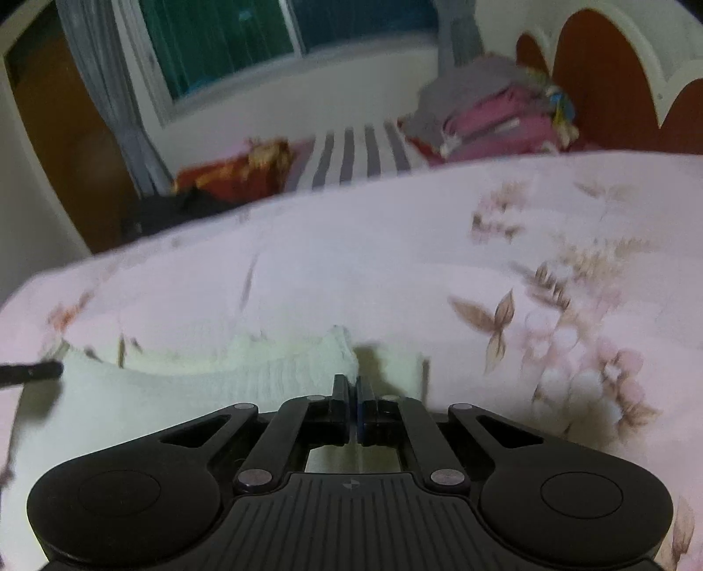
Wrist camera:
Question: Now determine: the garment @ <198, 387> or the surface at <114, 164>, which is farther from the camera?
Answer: The surface at <114, 164>

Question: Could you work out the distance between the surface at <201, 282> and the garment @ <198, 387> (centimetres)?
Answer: 15.8 centimetres

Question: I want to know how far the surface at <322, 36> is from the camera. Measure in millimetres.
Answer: 1273 millimetres

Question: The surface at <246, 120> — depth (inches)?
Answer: 60.5 inches

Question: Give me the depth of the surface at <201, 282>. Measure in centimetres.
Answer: 31.7 centimetres

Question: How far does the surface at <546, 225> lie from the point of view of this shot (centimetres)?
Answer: 25.8 centimetres

